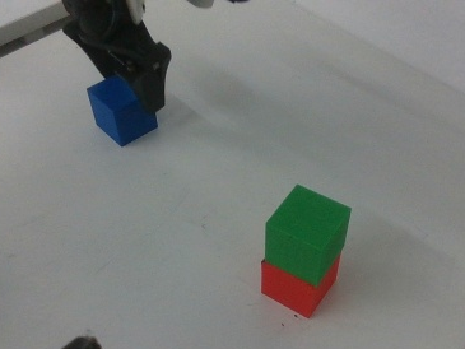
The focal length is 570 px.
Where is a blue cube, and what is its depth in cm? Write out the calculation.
Location: (125, 120)
Edge pixels: (95, 85), (140, 136)
Size in pixels = √((140 − 95)² + (136 − 85)²) = 68 px
Physical size ≈ 7.0 cm
Depth = focal length × physical size / size in pixels = 570 × 7.0 / 68 = 58.7 cm
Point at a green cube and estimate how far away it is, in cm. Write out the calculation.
Location: (306, 227)
Edge pixels: (286, 271), (324, 196)
Size in pixels = √((324 − 286)² + (271 − 196)²) = 84 px
Physical size ≈ 6.8 cm
Depth = focal length × physical size / size in pixels = 570 × 6.8 / 84 = 46.1 cm
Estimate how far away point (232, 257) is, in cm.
54.4
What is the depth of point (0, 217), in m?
0.567
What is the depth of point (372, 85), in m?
0.721
